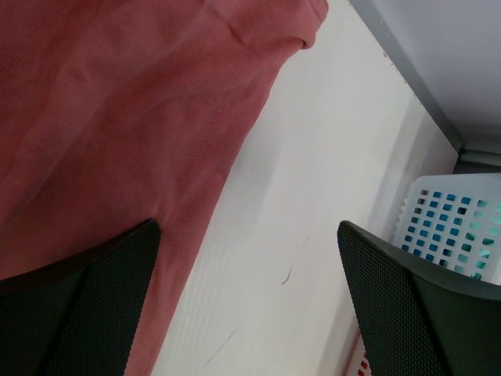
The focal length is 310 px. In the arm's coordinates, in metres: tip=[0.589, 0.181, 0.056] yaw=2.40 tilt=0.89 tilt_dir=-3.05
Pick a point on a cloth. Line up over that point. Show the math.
Cloth: at (133, 99)
Spot straight below the gripper: (215, 210)
Offset right in the picture ~ -0.043 m
Offset up in the picture ~ 0.058 m
Picture right, in the arm's axes = (cos(yaw), sin(yaw)) = (cos(2.40), sin(2.40)) = (-0.737, 0.675)
Picture up, in the arm's axes = (-sin(yaw), cos(yaw)) = (-0.675, -0.737)
Move = offset right * picture right + offset up * picture up = -0.043 * (-0.737, 0.675) + 0.058 * (-0.675, -0.737) = (-0.007, -0.072) m
New position = tip + move = (0.589, 0.181) + (-0.007, -0.072) = (0.582, 0.109) m
Length of the move = sqrt((-0.007)**2 + (-0.072)**2) = 0.072 m
Lined up before moving (within 0.02 m)? 0.072 >= 0.02, so no
